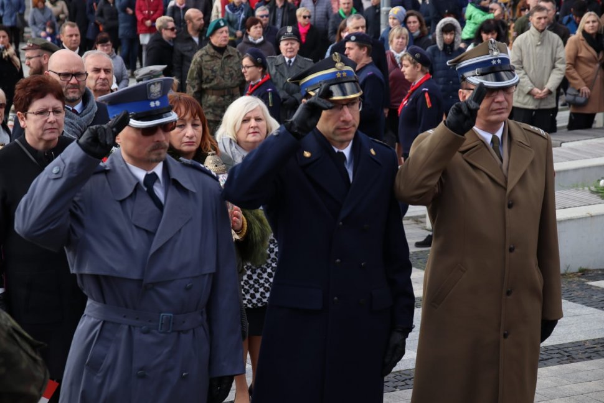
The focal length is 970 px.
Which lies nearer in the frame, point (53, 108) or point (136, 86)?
point (136, 86)

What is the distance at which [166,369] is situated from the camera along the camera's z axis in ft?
12.3

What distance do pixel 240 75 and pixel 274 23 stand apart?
17.6ft

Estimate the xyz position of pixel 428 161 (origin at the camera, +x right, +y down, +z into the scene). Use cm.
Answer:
(55, -17, 424)

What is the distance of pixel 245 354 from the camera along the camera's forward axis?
5.49m

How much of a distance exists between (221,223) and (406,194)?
0.87 m

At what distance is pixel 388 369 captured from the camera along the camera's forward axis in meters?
4.43

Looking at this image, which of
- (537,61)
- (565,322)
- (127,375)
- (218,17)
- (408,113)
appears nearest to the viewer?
(127,375)

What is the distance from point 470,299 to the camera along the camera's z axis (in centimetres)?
455

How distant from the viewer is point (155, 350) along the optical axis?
3725 mm

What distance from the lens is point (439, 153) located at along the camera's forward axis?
4219mm

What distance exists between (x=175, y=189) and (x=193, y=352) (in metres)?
0.65

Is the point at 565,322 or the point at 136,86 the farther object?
the point at 565,322

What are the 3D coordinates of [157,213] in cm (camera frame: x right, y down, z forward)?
(-57, 5, 380)

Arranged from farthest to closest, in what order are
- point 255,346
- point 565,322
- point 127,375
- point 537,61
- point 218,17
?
1. point 218,17
2. point 537,61
3. point 565,322
4. point 255,346
5. point 127,375

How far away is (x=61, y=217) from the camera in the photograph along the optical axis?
11.8 feet

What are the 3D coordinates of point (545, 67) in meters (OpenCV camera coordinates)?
(3.18, -1.75, 12.64)

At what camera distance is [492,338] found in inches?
180

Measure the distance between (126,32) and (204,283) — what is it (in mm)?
16682

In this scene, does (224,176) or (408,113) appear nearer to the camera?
(224,176)

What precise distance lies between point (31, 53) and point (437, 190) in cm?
496

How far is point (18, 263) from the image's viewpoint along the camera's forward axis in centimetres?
473

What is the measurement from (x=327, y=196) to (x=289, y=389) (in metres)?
0.87
